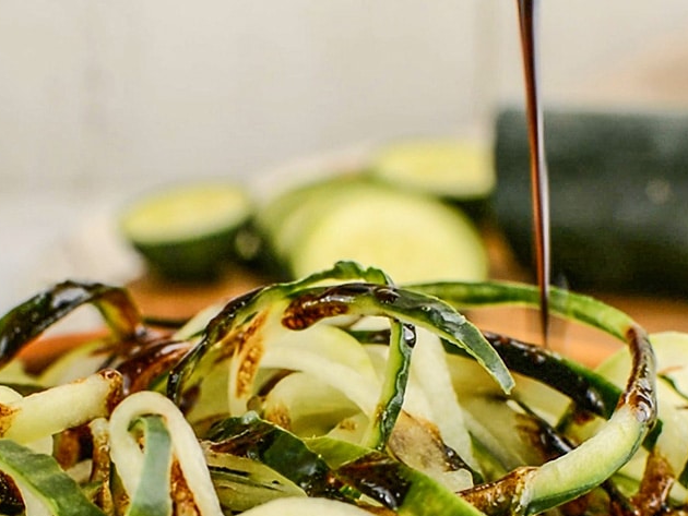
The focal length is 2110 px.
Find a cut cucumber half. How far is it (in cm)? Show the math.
Pixel: (388, 237)
Endpoints: (298, 228), (484, 246)
Size in the image = √((484 - 298)² + (246 - 228)²) = 187 px
Physical size ≈ 4.6 cm
Depth = focal length × physical size / size in the image = 2110 × 4.6 / 187 = 51.9 cm
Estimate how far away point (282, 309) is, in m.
0.26
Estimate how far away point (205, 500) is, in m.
0.24
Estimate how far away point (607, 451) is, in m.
0.25
